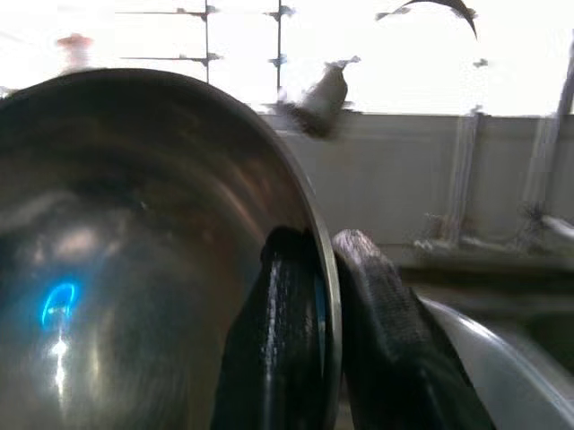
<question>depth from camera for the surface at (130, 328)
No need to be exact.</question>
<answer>That's 5 inches.</answer>
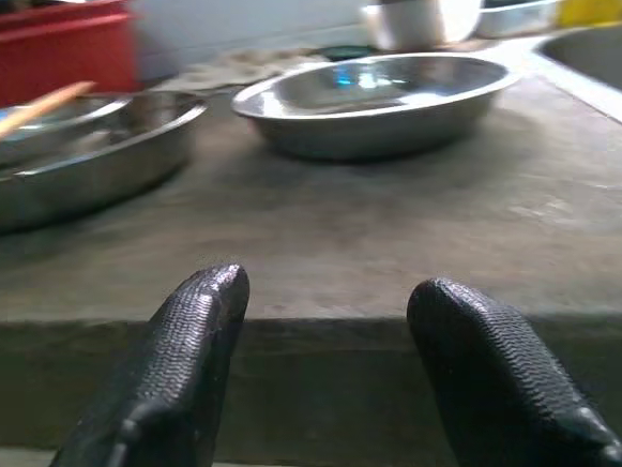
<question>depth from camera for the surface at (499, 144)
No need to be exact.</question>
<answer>That's 9 inches.</answer>
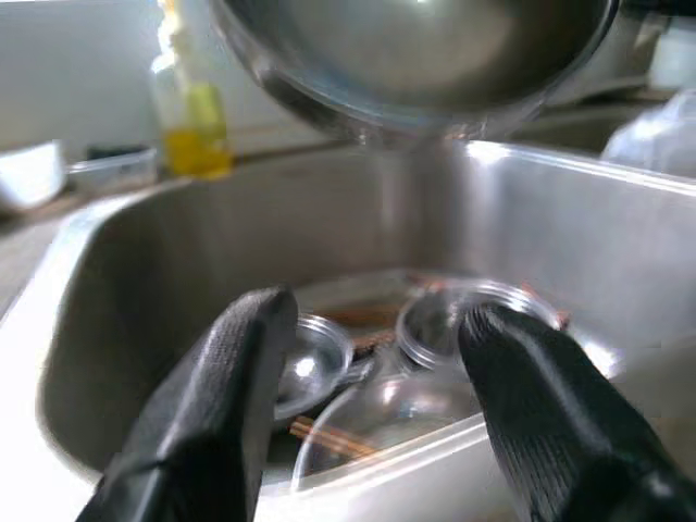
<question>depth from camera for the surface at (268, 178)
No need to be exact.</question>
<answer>That's 21 inches.</answer>
